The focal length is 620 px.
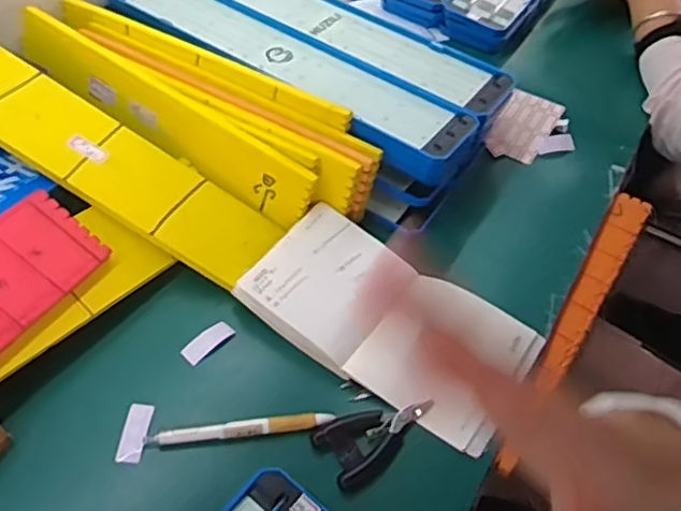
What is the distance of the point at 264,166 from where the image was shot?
22.87 inches

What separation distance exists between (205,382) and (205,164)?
21.6 cm

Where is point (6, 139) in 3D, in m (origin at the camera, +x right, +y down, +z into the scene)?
(-0.283, -0.099, 0.528)

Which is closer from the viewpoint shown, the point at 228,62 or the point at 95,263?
the point at 95,263

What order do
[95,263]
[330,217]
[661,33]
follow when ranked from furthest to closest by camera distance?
[661,33] → [330,217] → [95,263]

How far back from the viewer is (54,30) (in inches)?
24.50

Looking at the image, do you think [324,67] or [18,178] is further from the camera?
[324,67]

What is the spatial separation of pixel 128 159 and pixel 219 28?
22.8 cm

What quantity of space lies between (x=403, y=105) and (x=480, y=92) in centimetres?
9.0

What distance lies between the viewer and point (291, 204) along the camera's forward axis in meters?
0.588

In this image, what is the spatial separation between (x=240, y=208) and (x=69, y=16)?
0.984 feet

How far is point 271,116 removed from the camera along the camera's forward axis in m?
0.605

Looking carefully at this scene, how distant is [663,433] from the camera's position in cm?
31.7

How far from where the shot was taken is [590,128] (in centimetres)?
82.7

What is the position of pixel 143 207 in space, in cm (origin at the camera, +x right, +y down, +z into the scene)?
(-17.4, -4.2, 55.1)

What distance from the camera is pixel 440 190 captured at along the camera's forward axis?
0.644 m

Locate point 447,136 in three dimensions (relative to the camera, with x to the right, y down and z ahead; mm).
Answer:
(104, -115, 604)

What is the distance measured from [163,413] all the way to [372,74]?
40.4 cm

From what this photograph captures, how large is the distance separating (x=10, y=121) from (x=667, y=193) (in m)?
0.801

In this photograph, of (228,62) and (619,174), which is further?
(619,174)

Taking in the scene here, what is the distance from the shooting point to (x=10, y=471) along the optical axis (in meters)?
0.458

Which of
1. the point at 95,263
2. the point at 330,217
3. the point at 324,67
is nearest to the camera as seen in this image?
the point at 95,263

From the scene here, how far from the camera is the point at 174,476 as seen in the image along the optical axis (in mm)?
462
